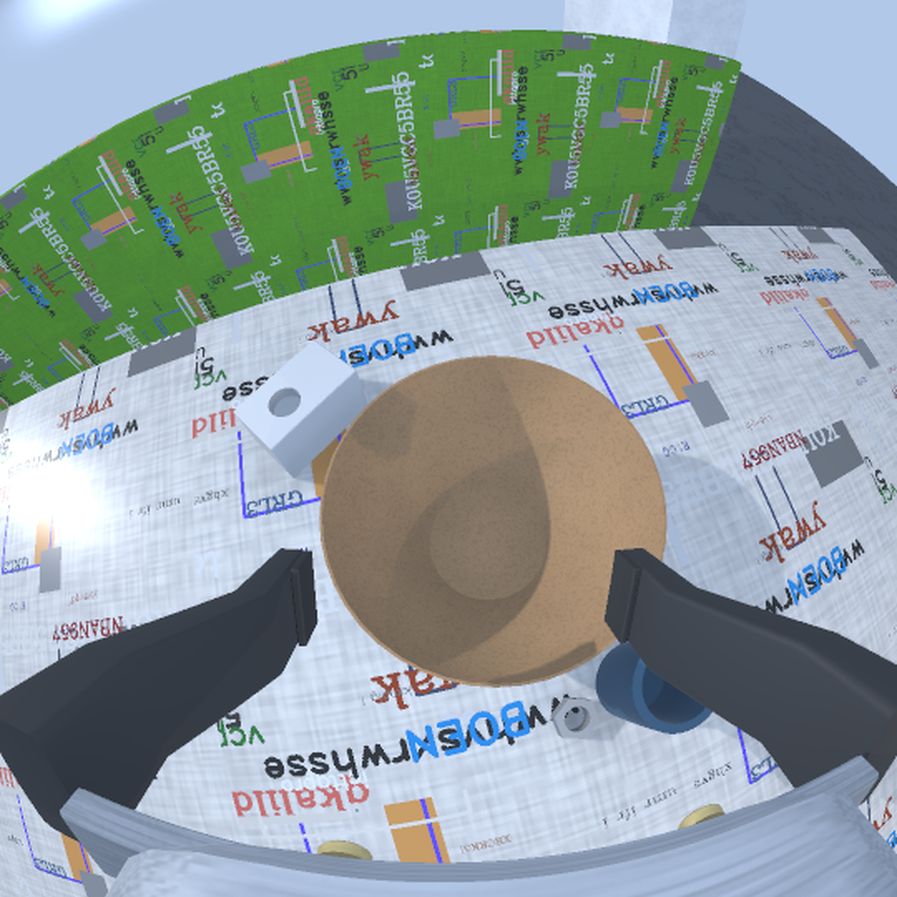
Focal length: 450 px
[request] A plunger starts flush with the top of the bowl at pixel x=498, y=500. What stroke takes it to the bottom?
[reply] ~61 mm.
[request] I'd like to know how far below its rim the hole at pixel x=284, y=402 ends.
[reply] ~8 mm.
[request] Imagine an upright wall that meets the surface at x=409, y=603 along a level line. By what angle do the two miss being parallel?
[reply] ~35 deg.
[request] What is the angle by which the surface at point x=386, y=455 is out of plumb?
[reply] ~32 deg.
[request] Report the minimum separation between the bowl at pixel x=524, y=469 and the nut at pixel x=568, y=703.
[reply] ~41 mm.
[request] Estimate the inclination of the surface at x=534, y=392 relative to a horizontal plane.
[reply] ~62 deg.
